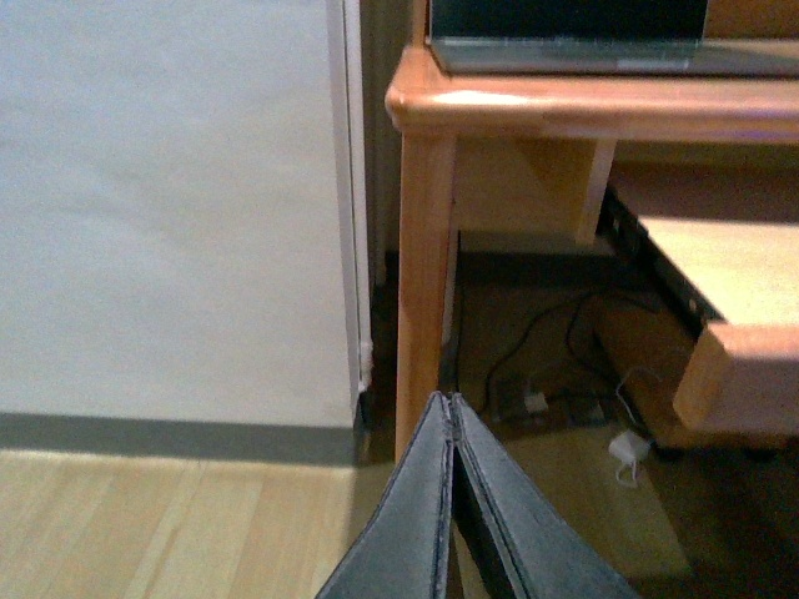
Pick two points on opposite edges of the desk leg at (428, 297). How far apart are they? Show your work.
True span ~ 3.6 cm
Opposite edges: (400, 296), (444, 298)
Apparent span = sqrt((444 - 400)**2 + (298 - 296)**2) = 44 px
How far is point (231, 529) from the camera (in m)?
0.87
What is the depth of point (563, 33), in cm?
54.8
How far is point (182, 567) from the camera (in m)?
0.81
